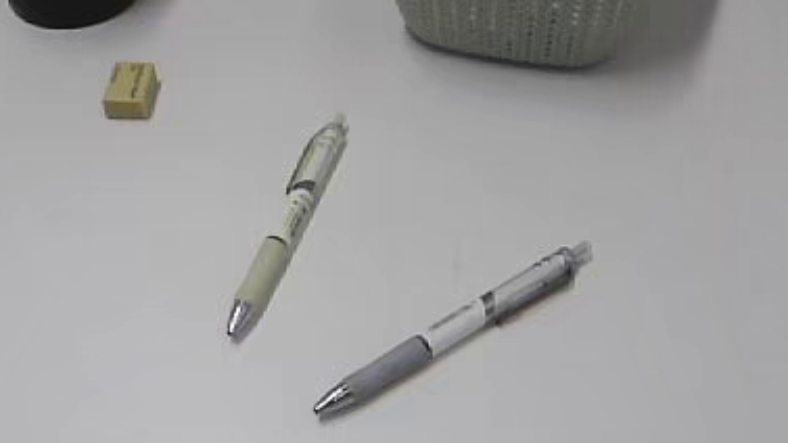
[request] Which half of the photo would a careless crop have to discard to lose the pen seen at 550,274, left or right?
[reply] Right
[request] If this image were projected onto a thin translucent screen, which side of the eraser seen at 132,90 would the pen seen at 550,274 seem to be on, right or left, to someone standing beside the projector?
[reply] Right
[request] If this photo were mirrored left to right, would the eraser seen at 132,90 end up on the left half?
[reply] No
